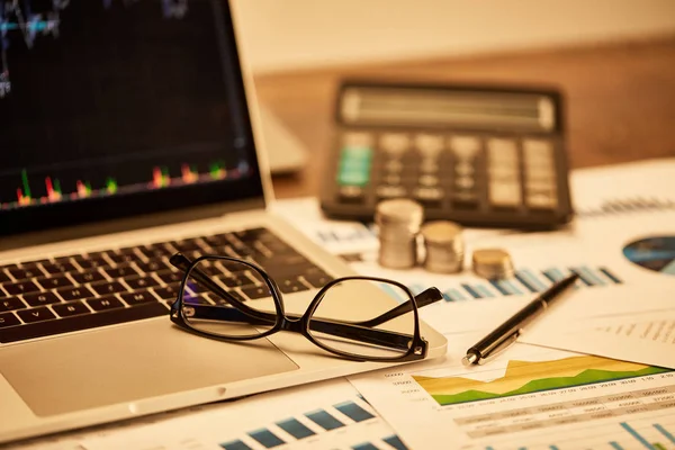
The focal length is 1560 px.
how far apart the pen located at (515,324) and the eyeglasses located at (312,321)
The 3D distance between the pen located at (515,324) and the eyeglasses located at (312,321) comes to 12.1 cm.
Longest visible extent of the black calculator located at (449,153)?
The estimated length of the black calculator located at (449,153) is 16.2 cm.
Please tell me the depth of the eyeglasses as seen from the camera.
Seen from the camera, the eyeglasses lies at a depth of 85.5 cm.
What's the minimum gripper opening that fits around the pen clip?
The pen clip is approximately 0.4 cm in width.
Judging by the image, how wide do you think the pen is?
The pen is roughly 1.0 cm across.
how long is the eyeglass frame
The longest side of the eyeglass frame is approximately 13.4 cm.
